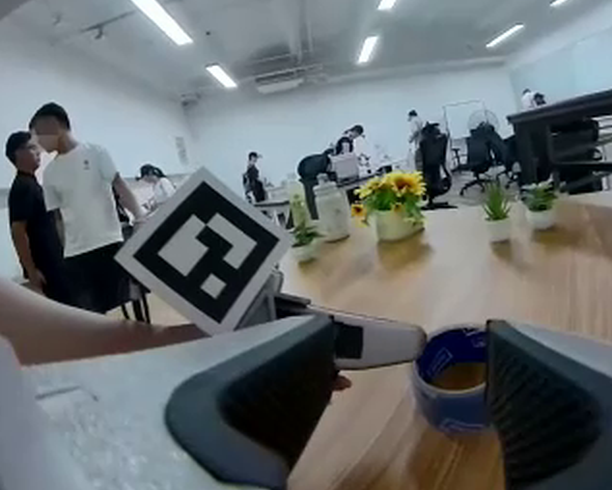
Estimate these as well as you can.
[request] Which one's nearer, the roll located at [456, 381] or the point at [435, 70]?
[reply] The roll located at [456, 381].
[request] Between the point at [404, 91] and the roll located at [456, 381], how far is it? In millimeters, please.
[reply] Around 5675 millimeters.
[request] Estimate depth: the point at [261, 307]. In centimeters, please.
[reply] Around 16.6 centimeters.
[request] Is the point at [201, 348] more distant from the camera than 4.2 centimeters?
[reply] Yes.
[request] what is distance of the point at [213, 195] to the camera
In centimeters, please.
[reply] Around 16.1 centimeters.
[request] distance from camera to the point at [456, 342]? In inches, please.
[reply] Around 10.1 inches.
